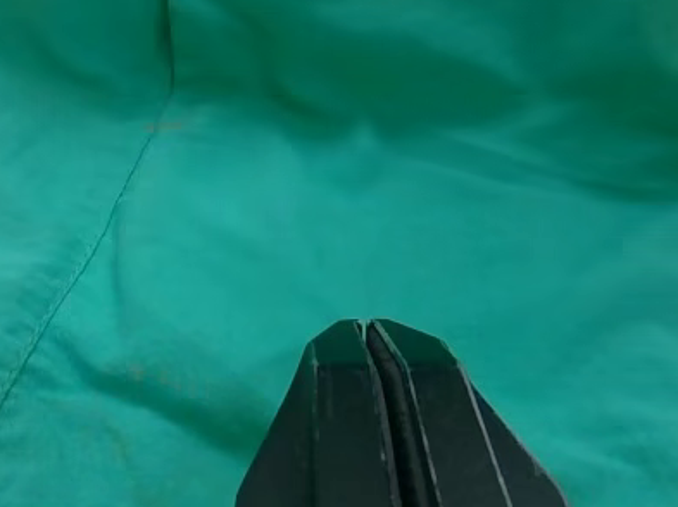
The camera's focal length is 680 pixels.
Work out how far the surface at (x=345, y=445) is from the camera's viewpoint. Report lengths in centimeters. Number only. 6.3
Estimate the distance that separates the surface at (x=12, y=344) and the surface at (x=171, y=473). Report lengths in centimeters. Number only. 3.4
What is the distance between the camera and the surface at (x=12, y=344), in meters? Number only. 0.102
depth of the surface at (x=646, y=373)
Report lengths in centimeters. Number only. 11.7
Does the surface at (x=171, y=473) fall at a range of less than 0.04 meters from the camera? no
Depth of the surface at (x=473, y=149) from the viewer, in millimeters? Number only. 179
